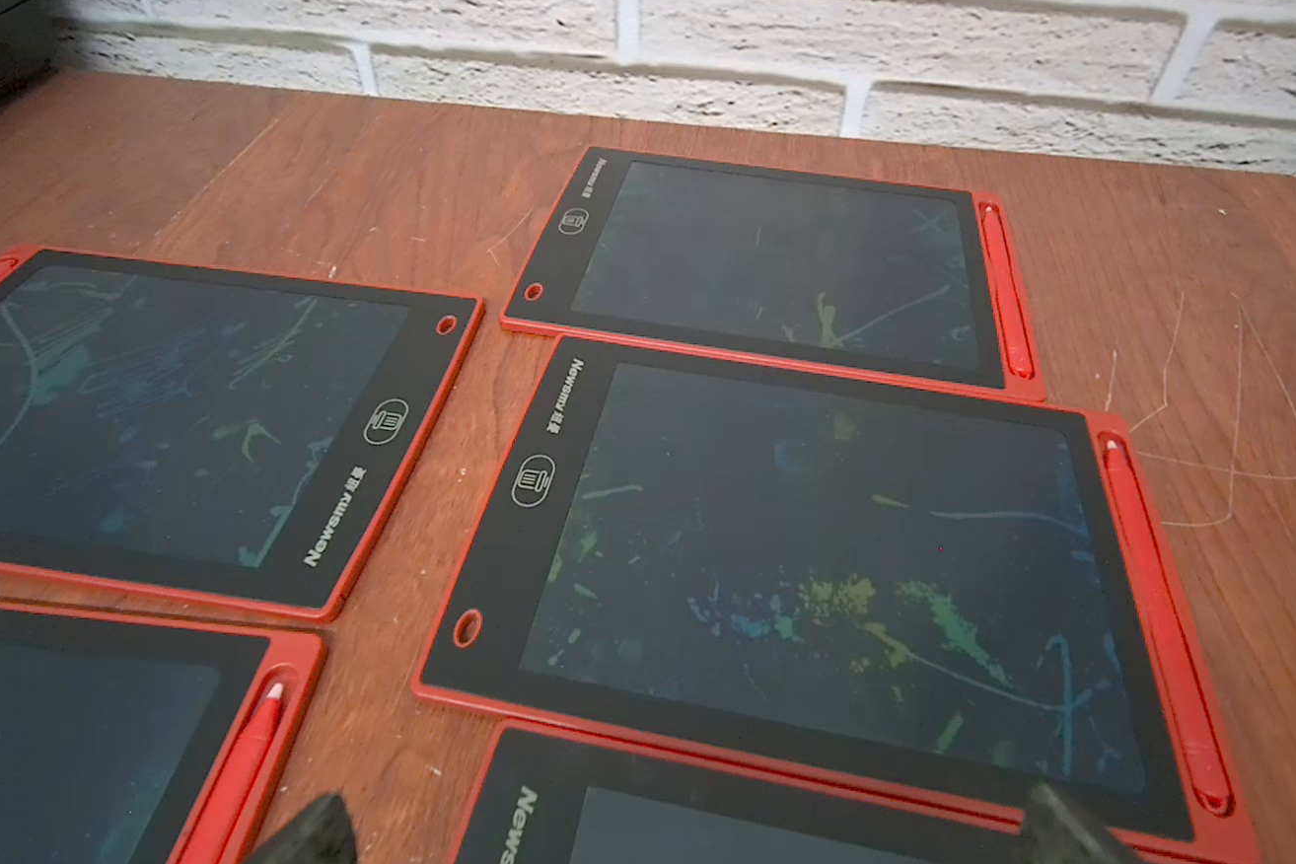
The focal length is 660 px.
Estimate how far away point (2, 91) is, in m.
0.382
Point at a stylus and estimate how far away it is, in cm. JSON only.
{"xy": [1133, 522], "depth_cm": 22.4}
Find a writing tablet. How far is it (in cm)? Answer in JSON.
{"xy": [825, 271], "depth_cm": 29.4}
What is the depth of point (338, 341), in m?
0.257
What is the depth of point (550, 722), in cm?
17.4
